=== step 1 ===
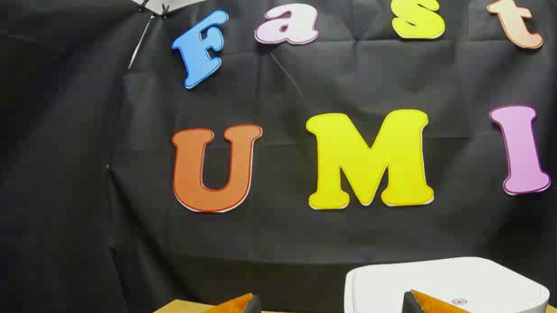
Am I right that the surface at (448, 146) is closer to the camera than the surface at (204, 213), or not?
yes
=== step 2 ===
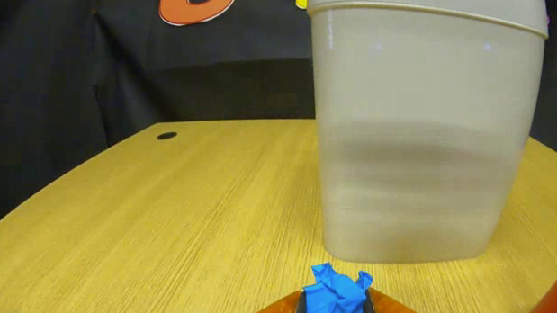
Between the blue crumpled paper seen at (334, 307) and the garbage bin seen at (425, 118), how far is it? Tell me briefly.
Around 0.147 m, point to point.
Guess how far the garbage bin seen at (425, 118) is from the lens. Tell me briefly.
0.175 m, roughly.
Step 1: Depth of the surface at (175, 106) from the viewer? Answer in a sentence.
I'd estimate 0.933 m.
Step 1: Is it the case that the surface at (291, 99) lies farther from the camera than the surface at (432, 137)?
yes
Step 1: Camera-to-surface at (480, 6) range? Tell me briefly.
Close to 0.729 m.
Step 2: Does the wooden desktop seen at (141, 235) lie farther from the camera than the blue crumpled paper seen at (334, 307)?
yes
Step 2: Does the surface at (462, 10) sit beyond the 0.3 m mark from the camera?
no
